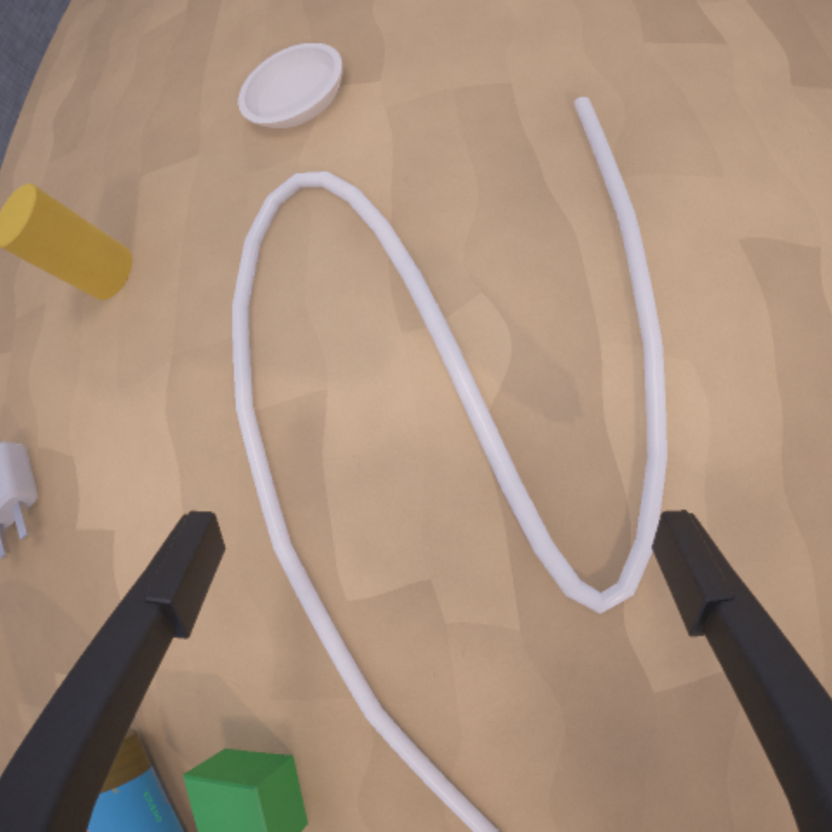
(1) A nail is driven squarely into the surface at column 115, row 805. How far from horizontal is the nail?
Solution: 24°
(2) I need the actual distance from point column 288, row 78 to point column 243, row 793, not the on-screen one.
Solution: 28.4 cm
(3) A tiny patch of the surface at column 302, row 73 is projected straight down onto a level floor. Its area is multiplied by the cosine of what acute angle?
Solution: 1°
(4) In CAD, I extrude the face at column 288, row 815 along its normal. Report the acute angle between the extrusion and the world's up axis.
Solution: 90°
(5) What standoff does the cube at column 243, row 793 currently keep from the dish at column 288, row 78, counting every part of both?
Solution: 24.5 cm
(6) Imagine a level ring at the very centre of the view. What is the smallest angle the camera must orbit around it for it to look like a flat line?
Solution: 73°
